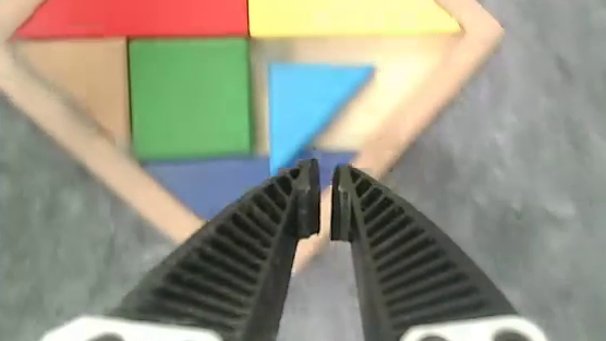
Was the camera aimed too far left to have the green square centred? no
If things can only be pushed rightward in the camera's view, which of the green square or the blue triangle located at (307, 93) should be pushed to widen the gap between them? the blue triangle
